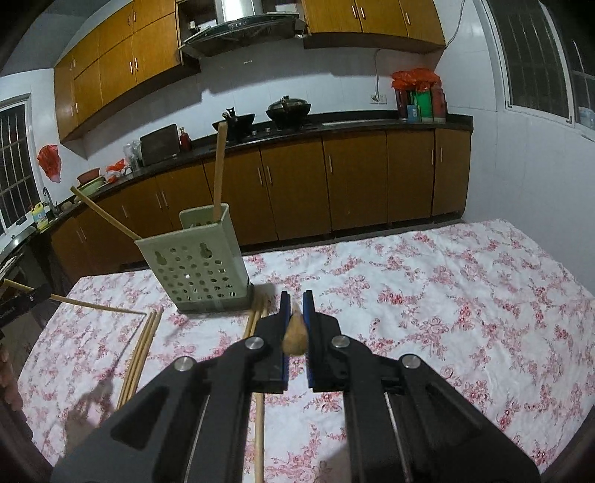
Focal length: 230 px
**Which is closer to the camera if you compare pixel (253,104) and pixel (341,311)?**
Pixel (341,311).

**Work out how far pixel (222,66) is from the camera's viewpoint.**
Roughly 142 cm.

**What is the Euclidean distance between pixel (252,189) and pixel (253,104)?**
Roughly 82 cm.

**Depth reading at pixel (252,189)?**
Roughly 142 cm.

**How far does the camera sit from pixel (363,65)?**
Roughly 144 cm.

